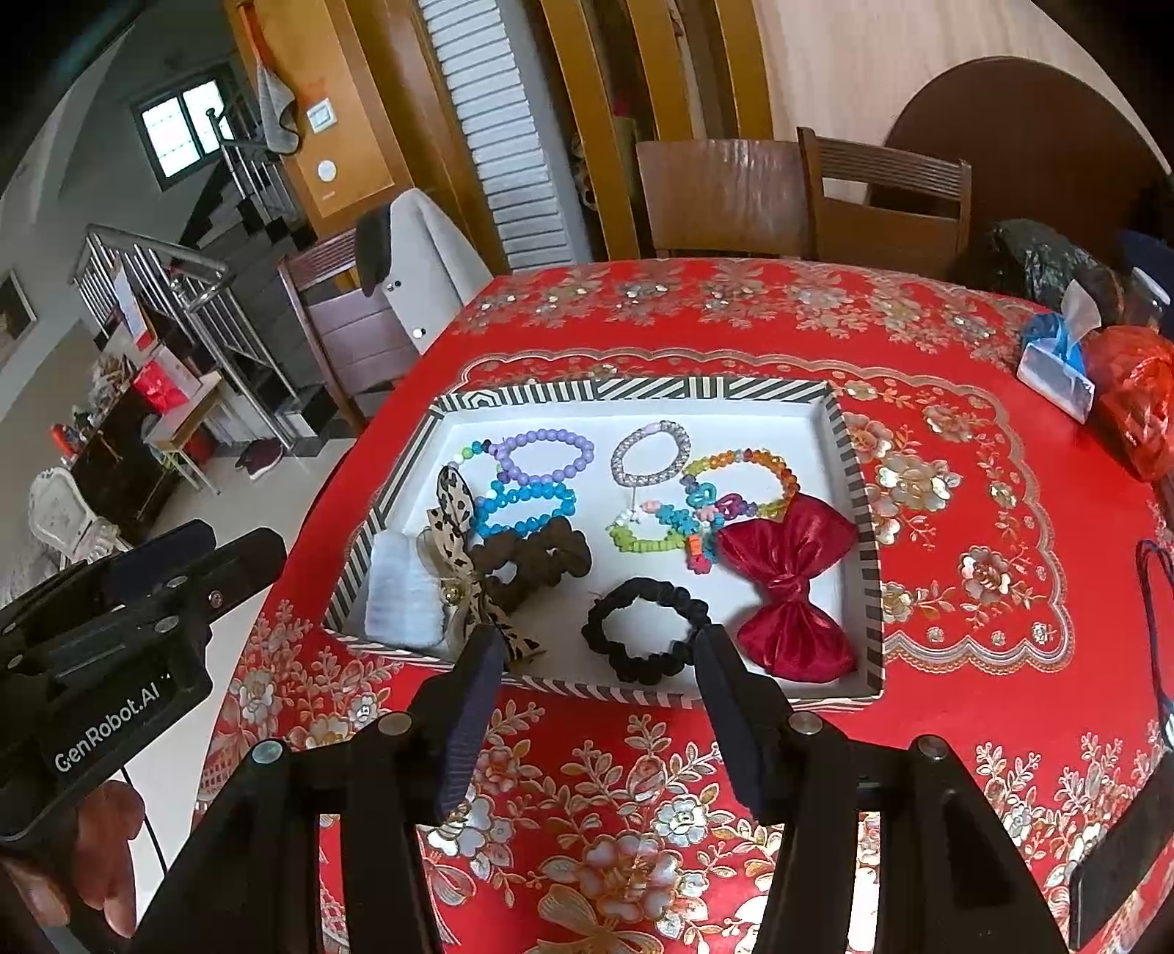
Input: Of two statements, 'the red bow is left of the centre' and 'the red bow is right of the centre', which is false, the first or the second? Return JSON.
Output: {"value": "the first"}
Input: If the brown scrunchie near (552,551) slid steadily leftward across the picture while the red bow stayed put, would their side-to-side gap shrink at first? Return JSON.
Output: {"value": "no"}
